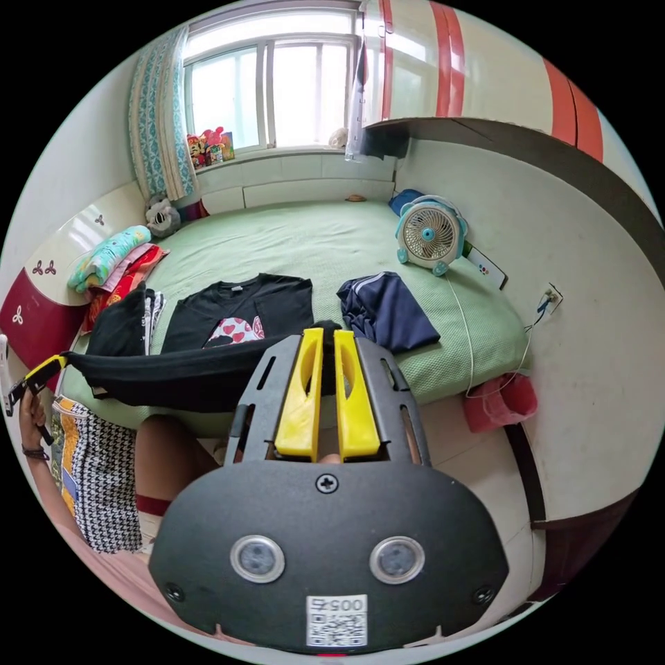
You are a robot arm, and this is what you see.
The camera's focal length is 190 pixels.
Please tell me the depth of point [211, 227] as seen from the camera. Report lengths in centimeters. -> It's 116.5 cm away.
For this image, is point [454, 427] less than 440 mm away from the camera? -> no
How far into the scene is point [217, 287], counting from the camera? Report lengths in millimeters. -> 668 mm or so.
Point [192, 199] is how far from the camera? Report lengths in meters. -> 1.188 m.
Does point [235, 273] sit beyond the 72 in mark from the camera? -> no
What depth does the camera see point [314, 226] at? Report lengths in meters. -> I'd estimate 1.066 m.
